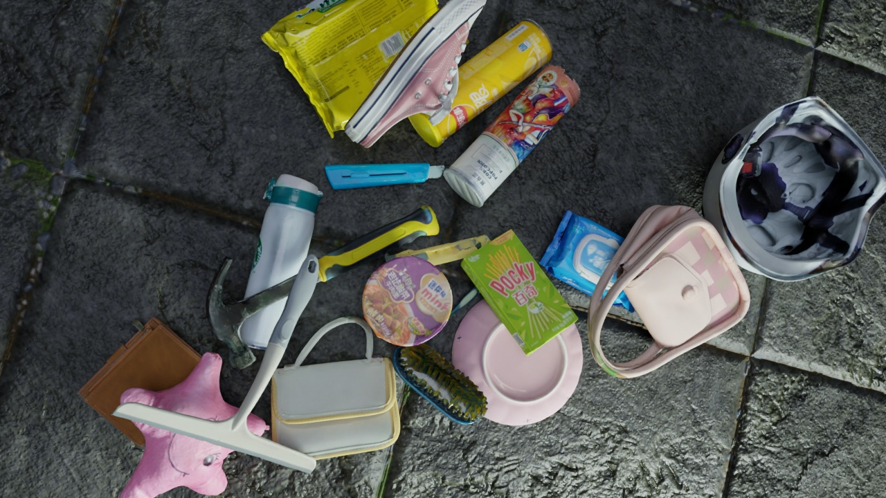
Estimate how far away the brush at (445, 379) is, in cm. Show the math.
Edge pixels: (396, 348), (483, 417)
Real size across the view ≈ 14.7 cm
Size in the image = √((483 - 396)² + (417 - 348)²) = 111 px
Focal length ≈ 640 px
Depth = focal length × real size / size in the image = 640 × 14.7 / 111 = 84.8 cm
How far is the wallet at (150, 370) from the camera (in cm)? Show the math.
Edge pixels: (179, 337), (109, 422)
Real size across the view ≈ 14.0 cm
Size in the image = √((179 - 109)² + (422 - 337)²) = 110 px
Depth = focal length × real size / size in the image = 640 × 14.0 / 110 = 81.5 cm
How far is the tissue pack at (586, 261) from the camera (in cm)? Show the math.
Edge pixels: (539, 260), (634, 310)
Real size across the view ≈ 15.2 cm
Size in the image = √((634 - 539)² + (310 - 260)²) = 107 px
Depth = focal length × real size / size in the image = 640 × 15.2 / 107 = 90.9 cm
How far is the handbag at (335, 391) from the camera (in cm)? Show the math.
Edge pixels: (336, 318), (336, 457)
Real size across the view ≈ 18.2 cm
Size in the image = 457 - 318 = 139 px
Depth = focal length × real size / size in the image = 640 × 18.2 / 139 = 83.8 cm
